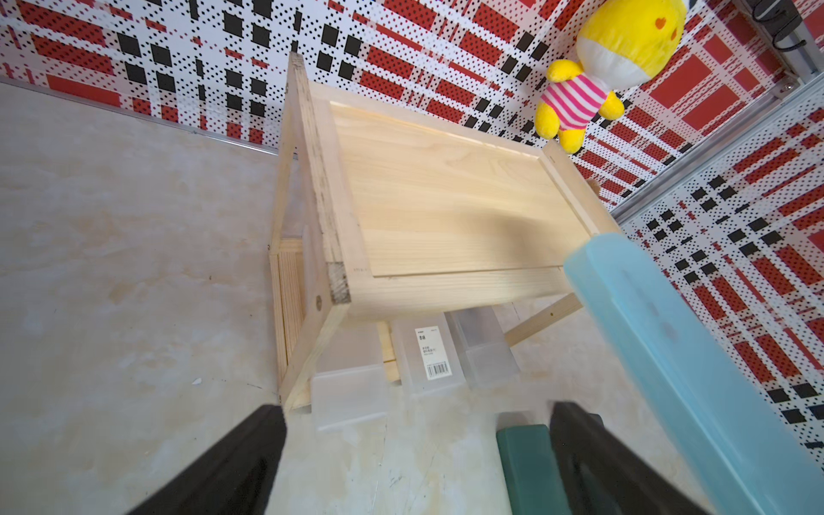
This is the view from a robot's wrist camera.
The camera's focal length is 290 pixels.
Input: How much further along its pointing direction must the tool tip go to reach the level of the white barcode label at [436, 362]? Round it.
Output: Roughly 18 cm ahead of the tips.
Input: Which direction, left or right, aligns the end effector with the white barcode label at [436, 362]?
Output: Right.
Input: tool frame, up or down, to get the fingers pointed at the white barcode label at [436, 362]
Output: Move the gripper down.
